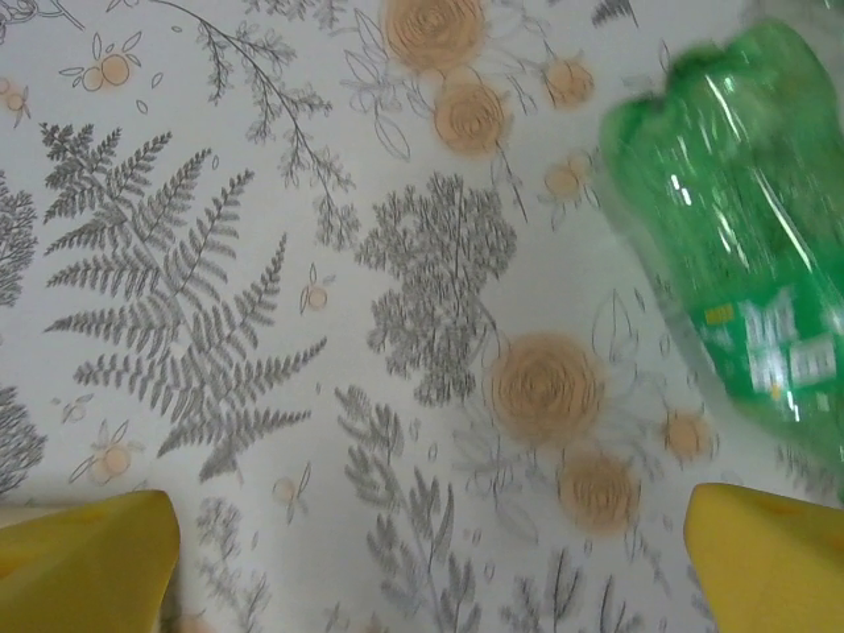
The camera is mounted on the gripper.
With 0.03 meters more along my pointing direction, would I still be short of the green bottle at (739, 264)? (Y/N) Y.
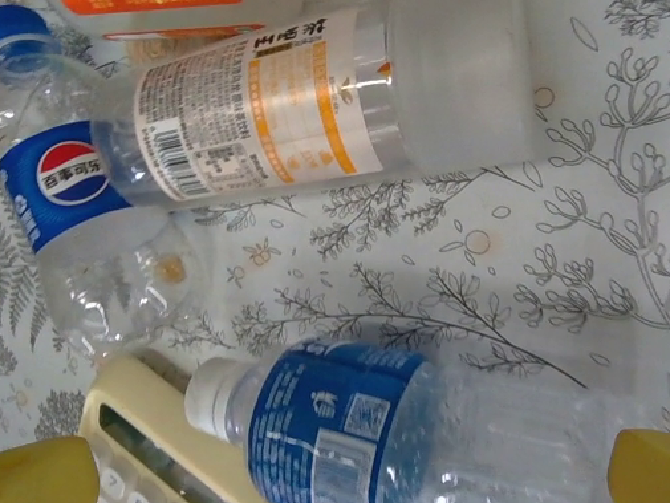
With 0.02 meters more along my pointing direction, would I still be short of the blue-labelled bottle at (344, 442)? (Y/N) Y.
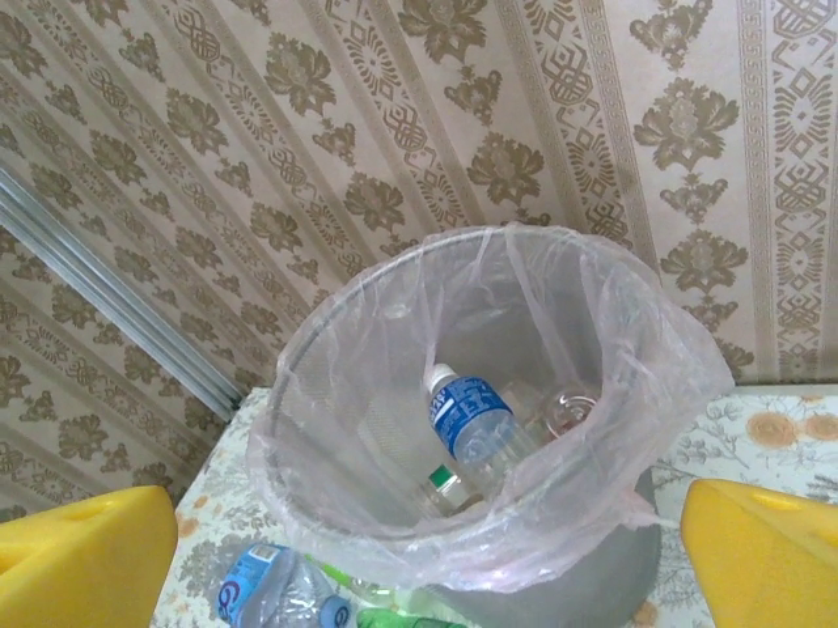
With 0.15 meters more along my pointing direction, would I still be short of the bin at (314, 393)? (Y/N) Y.
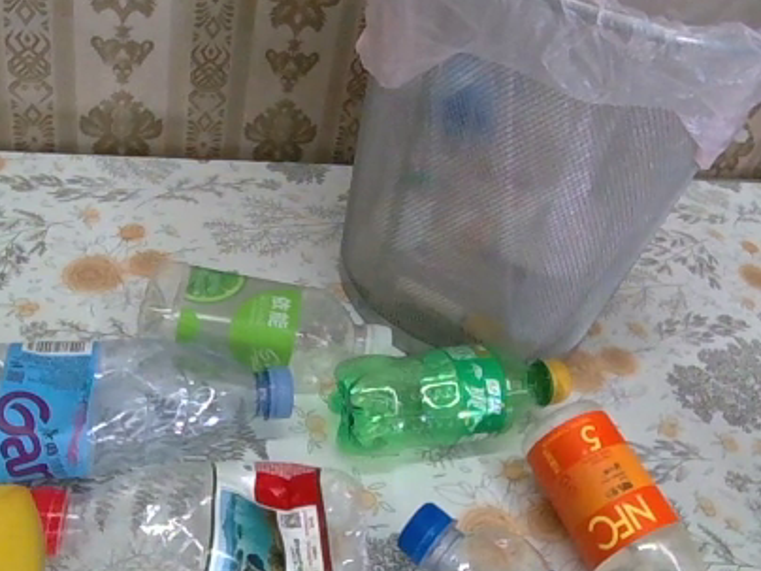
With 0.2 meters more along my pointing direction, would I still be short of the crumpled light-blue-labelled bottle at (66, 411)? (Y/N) Y.
